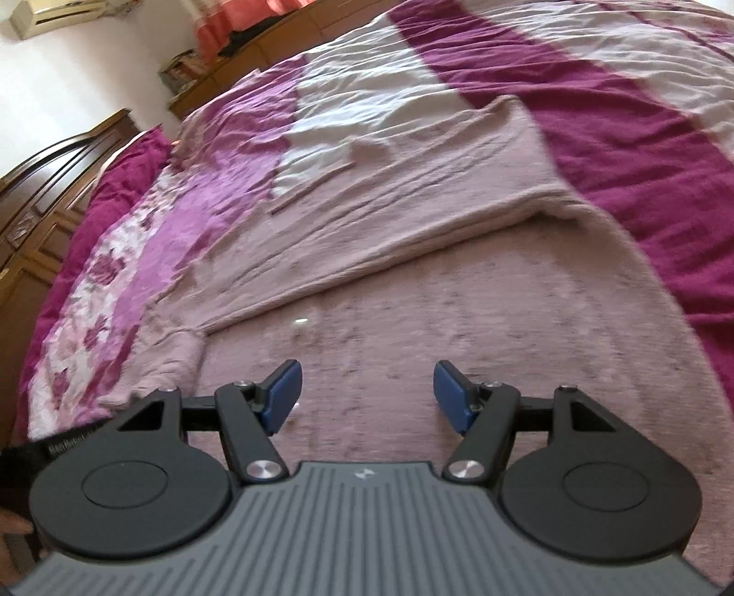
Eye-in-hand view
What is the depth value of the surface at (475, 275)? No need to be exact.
0.20 m

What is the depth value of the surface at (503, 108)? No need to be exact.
0.28 m

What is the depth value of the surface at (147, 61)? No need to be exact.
1.78 m

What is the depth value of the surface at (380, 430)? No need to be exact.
0.17 m

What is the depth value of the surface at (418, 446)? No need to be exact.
0.15 m

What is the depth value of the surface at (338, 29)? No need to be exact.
1.69 m

